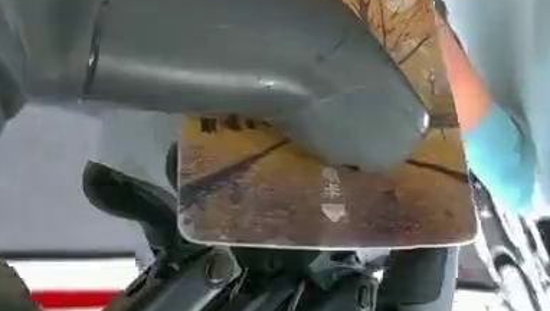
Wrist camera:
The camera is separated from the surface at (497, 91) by 908 millimetres.
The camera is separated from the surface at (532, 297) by 1972 millimetres.
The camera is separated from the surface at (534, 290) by 1968 millimetres.
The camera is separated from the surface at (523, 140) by 845 millimetres.
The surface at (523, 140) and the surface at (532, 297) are 1339 millimetres apart.
